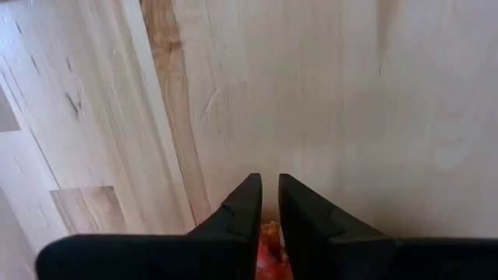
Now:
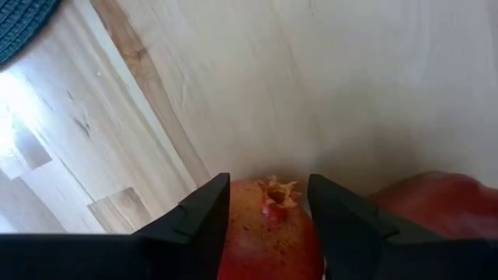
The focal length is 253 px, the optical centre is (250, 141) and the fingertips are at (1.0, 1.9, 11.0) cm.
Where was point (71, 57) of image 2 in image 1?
[85, 21]
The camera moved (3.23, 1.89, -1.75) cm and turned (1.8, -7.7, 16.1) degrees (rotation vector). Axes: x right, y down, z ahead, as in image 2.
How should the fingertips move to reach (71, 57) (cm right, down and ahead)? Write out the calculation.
Match in image 1: (85, 21)
Lens distortion: small
Corrected for the turn = (85, 21) rotated by (-1.8, 7.7, -16.1) degrees = (108, 81)
Disparity in x = 108 - 71 = 37 px
Pixels from centre = 108 - 250 = -142 px
Depth = (focal length · move right - pixels from centre · move ahead) / disparity = (253 · 3.23 - (-142) · (-1.75)) / 37 = (817.19 - 248.5) / 37 = 568.69 / 37 = 15.4 cm
Right of the camera = (x - centre x) · depth / focal length = (71 - 250) · 15.4 / 253 = -10.9 cm
Down from the camera = (y - centre y) · depth / focal length = (57 - 141) · 15.4 / 253 = -5.1 cm
From the fingertips = (right, down, depth) - fingertips = (-10.9, -5.1, 15.4) - (1.0, 1.9, 11.0) = (-11.9, -7.0, 4.4) cm
Would closing now pinch that exact spot? no
